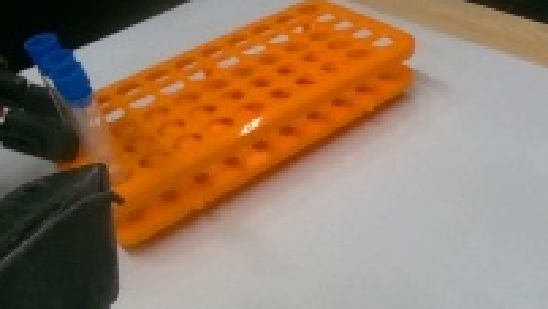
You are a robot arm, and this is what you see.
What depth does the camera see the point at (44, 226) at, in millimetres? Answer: 76 millimetres.
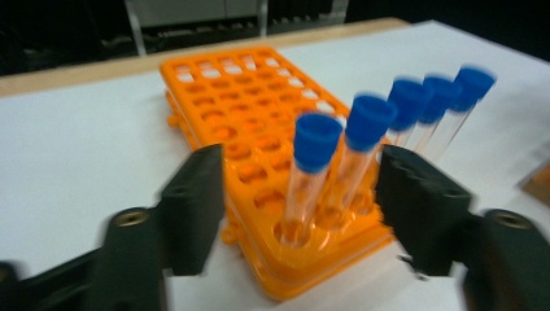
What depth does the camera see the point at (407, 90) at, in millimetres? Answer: 115 millimetres.
